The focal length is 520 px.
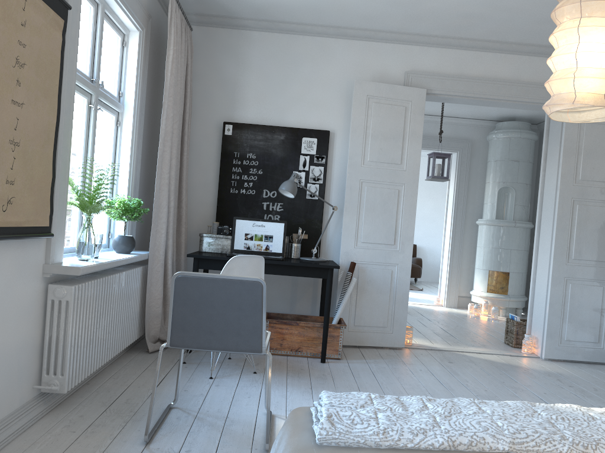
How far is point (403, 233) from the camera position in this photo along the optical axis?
15.3 feet

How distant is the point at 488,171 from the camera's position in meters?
7.54

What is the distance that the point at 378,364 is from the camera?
13.5 feet

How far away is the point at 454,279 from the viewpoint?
7796 millimetres

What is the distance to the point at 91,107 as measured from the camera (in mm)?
3252

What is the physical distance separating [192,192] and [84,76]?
1.70 meters

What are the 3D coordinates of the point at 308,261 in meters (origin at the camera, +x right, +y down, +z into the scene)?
(0.05, 0.21, 4.21)

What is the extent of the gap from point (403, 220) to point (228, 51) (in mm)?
2178

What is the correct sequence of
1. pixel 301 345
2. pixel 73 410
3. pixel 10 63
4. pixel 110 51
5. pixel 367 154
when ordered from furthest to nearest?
1. pixel 367 154
2. pixel 301 345
3. pixel 110 51
4. pixel 73 410
5. pixel 10 63

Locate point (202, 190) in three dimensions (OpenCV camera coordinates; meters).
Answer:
(-0.90, -0.41, 4.71)

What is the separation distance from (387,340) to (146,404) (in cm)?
244

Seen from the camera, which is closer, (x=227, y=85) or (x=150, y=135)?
(x=150, y=135)

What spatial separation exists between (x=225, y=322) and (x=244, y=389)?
1.04m

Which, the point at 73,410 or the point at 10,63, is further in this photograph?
the point at 73,410

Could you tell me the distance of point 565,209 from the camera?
4.71 meters

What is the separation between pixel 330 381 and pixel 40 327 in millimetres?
1857

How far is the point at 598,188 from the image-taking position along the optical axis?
4715 mm

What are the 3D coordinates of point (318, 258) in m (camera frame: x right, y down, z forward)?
(0.14, 0.19, 4.42)

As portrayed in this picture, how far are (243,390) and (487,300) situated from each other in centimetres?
505

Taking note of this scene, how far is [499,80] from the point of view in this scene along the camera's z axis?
4.72m

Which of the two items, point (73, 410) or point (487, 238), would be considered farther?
point (487, 238)

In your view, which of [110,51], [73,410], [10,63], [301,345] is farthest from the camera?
[301,345]

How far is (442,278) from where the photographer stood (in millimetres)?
7997
